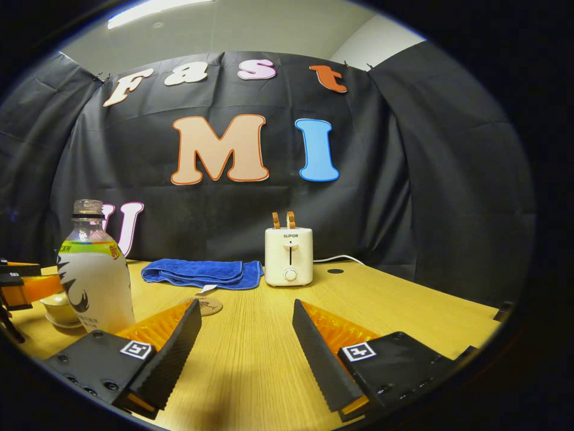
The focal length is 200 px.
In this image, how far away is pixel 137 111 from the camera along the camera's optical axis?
0.462 metres

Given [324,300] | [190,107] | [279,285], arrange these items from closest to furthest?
[324,300] < [279,285] < [190,107]

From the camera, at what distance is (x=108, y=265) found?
0.072m

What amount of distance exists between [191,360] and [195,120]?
26.88 inches

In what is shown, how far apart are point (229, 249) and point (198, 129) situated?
0.450 m

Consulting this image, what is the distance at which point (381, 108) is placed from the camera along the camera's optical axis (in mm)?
596

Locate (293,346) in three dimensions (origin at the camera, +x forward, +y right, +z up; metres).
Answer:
(0.174, 0.017, -0.171)

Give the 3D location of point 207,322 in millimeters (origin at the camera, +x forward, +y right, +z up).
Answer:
(216, -107, -176)

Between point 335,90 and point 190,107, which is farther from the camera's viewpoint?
point 335,90

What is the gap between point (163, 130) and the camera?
1.606 ft

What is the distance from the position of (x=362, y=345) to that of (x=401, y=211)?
66.1cm

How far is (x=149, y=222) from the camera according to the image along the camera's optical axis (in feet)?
1.658

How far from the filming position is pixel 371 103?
596 millimetres

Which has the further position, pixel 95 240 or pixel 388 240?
pixel 388 240

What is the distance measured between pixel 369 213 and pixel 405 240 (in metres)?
0.193

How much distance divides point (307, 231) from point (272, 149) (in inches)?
12.94

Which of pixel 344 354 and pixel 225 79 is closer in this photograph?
pixel 344 354

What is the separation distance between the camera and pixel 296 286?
392 mm

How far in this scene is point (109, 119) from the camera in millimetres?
435

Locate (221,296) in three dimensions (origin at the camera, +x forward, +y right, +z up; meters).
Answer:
(0.322, -0.121, -0.178)

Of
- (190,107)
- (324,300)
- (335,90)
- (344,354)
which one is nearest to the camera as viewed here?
(344,354)

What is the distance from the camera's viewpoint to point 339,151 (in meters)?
0.590

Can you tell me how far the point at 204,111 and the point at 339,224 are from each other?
618mm
